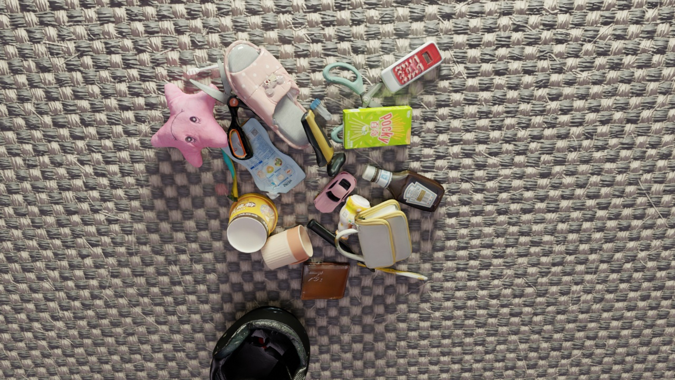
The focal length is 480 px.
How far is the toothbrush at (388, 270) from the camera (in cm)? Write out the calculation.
Opposite edges: (357, 263), (428, 278)
True span across the line of sight ≈ 18.7 cm
Apparent span = √((428 - 357)² + (278 - 263)²) = 73 px
Distance = focal length · true span / apparent span = 480 · 18.7 / 73 = 123.0 cm
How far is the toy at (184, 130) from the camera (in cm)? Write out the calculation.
Opposite edges: (160, 128), (227, 146)
True span across the line of sight ≈ 15.4 cm
Apparent span = √((227 - 160)² + (146 - 128)²) = 69 px
Distance = focal length · true span / apparent span = 480 · 15.4 / 69 = 107.1 cm
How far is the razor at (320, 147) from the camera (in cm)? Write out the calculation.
Opposite edges: (301, 119), (339, 171)
True span across the line of sight ≈ 14.5 cm
Apparent span = √((339 - 301)² + (171 - 119)²) = 64 px
Distance = focal length · true span / apparent span = 480 · 14.5 / 64 = 108.8 cm
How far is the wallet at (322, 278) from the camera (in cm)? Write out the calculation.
Opposite edges: (301, 280), (347, 280)
True span across the line of sight ≈ 11.9 cm
Apparent span = 347 - 301 = 46 px
Distance = focal length · true span / apparent span = 480 · 11.9 / 46 = 124.2 cm
